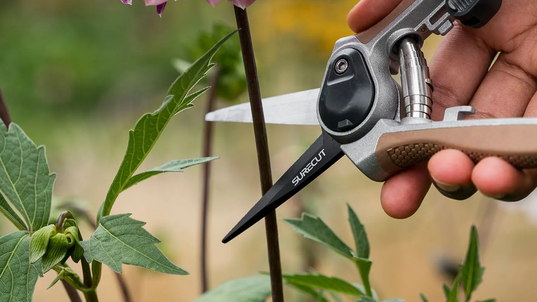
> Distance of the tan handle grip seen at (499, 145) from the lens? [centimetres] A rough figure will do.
46 cm
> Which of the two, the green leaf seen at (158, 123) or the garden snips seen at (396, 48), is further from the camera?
the garden snips
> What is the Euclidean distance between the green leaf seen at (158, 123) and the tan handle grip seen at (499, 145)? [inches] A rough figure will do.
5 in
